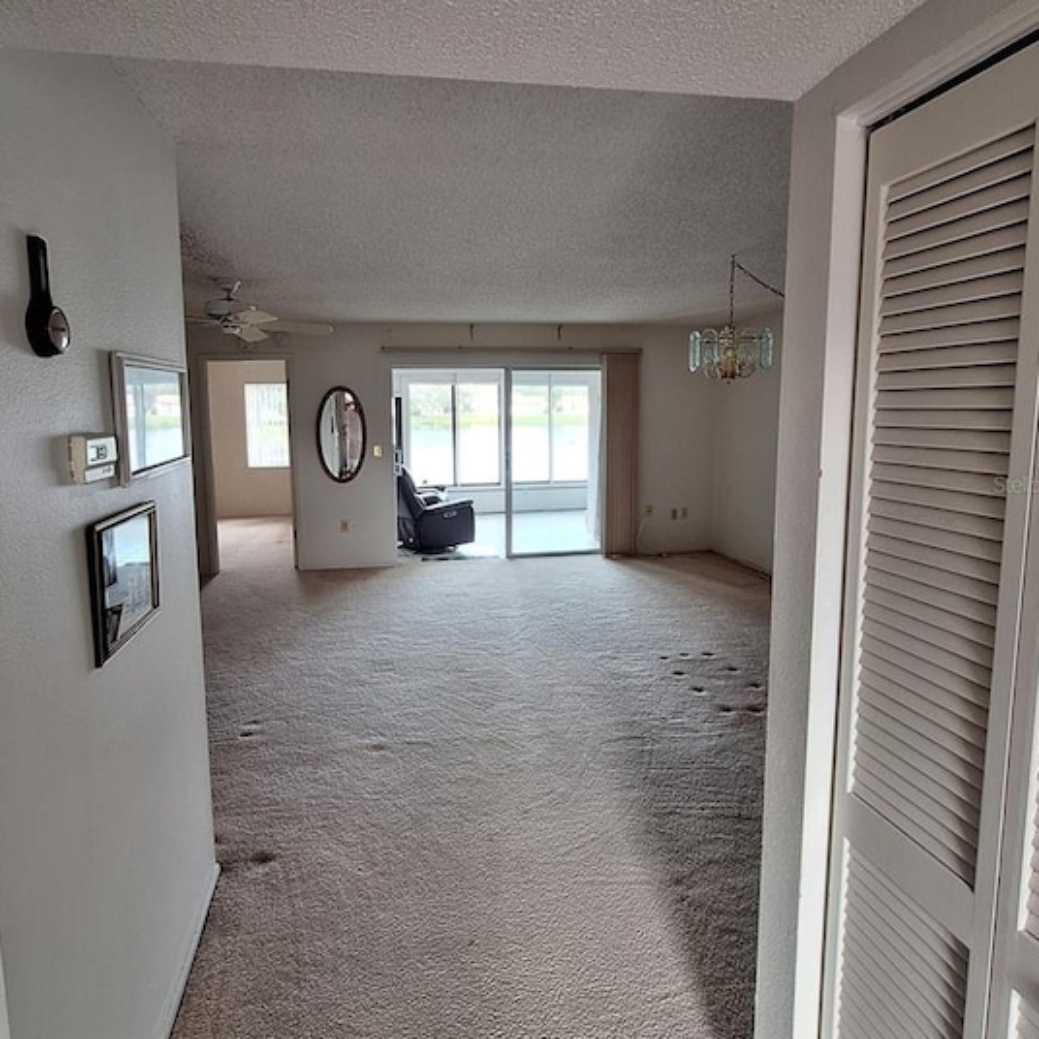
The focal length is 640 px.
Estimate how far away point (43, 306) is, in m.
1.08
